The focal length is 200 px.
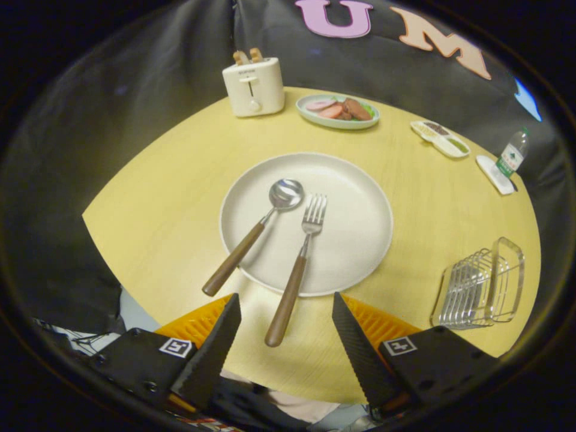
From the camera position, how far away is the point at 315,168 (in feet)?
0.911

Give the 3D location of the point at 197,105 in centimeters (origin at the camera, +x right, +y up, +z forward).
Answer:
(-39.5, 55.9, 66.3)

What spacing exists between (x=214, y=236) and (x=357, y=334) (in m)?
0.207

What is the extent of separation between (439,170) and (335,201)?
0.851 feet

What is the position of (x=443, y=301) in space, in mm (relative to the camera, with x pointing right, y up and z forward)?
(179, -110, 151)

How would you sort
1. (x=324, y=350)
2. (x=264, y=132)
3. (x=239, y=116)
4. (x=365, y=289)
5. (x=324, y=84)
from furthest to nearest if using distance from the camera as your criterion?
(x=324, y=84), (x=239, y=116), (x=264, y=132), (x=365, y=289), (x=324, y=350)

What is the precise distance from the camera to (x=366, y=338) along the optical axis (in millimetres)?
77

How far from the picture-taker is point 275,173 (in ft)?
0.896

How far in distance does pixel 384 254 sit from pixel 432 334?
0.121m

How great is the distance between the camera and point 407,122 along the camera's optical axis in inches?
16.29

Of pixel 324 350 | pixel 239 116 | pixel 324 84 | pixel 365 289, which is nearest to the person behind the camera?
pixel 324 350

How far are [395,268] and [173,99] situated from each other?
0.922 metres

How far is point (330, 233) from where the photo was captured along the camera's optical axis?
0.223 metres

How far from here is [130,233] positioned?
0.249 meters

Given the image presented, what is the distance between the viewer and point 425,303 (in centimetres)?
16.8

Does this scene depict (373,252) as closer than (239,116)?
Yes

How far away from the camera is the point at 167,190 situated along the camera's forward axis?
0.295 metres

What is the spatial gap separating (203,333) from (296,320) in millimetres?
122

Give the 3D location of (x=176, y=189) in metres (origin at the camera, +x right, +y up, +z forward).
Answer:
(-0.188, 0.052, 0.293)

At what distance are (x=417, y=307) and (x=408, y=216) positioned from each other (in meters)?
0.142

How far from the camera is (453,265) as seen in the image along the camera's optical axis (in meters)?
0.172

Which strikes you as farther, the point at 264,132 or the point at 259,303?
the point at 264,132
